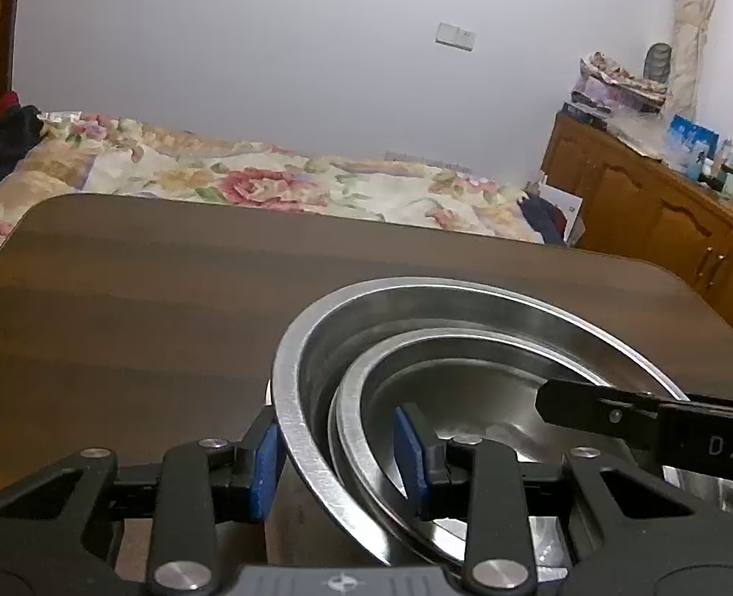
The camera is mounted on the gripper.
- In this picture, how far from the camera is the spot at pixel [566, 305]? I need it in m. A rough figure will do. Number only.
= 0.44
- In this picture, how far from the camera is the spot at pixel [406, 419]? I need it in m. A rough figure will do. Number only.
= 0.14
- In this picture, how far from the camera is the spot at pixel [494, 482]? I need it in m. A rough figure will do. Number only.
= 0.09
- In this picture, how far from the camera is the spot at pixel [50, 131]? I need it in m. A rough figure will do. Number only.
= 1.09
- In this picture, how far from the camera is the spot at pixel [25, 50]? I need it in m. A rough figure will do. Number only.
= 1.72
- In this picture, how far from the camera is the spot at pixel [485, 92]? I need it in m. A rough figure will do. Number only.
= 2.22
